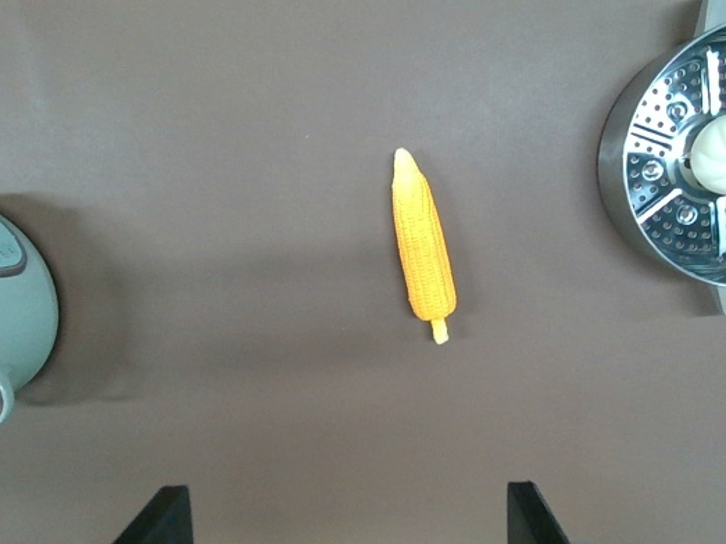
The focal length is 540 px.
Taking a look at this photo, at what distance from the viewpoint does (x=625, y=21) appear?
52.3cm

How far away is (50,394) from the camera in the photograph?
680 millimetres

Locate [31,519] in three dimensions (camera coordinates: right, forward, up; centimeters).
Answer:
(-44.5, 72.0, -33.3)

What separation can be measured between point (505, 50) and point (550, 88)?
0.059 meters

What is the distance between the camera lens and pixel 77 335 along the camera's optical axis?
2.164 ft

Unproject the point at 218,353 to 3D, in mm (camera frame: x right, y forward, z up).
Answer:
(-171, 641, -97)

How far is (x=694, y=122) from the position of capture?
531mm

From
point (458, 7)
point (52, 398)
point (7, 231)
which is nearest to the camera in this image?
point (458, 7)

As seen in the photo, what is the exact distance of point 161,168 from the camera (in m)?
0.609

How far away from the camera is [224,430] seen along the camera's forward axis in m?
0.658

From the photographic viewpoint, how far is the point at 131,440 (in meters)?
0.677

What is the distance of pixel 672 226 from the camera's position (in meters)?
0.551

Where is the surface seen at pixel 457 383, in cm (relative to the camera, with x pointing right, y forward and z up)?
(10.9, 61.1, -12.9)

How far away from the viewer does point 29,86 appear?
610 mm

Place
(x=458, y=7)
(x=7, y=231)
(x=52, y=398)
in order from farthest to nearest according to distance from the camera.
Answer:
(x=52, y=398) > (x=7, y=231) > (x=458, y=7)

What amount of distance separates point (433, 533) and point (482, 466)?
110 mm

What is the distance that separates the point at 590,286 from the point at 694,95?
0.706 ft

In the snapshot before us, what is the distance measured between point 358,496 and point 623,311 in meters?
0.381

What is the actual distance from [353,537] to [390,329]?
279mm

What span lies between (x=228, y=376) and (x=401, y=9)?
44.8 centimetres

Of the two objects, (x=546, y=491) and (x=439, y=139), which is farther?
(x=546, y=491)

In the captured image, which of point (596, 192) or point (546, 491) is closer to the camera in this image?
point (596, 192)

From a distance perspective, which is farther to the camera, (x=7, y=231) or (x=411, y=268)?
(x=7, y=231)
